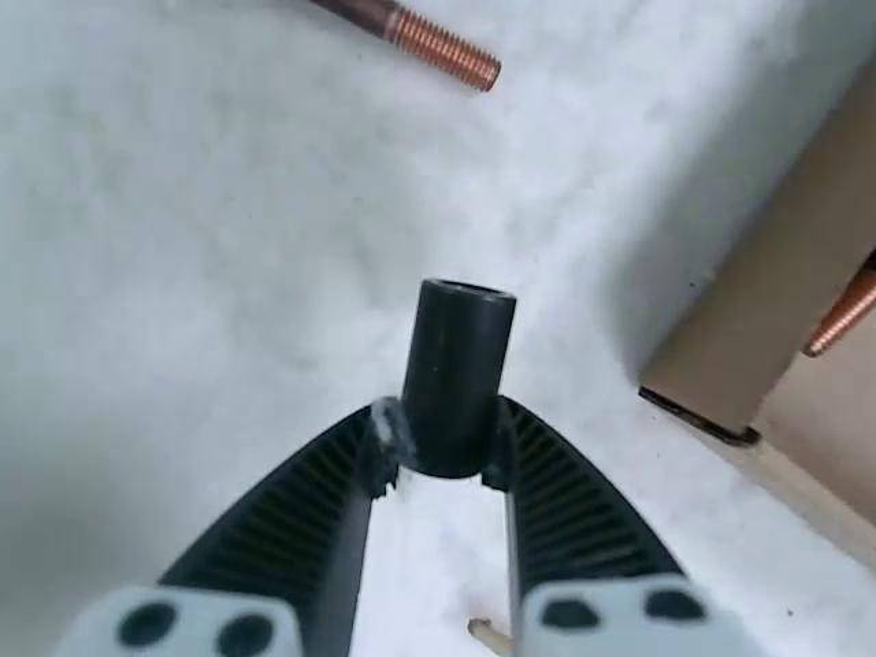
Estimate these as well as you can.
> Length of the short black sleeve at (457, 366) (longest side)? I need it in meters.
0.038 m
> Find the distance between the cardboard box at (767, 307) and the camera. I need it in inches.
6.0 in
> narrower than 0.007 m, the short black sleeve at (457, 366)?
Nope
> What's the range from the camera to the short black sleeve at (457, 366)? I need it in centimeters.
11.7 cm
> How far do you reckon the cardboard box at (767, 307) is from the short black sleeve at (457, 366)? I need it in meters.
0.086 m
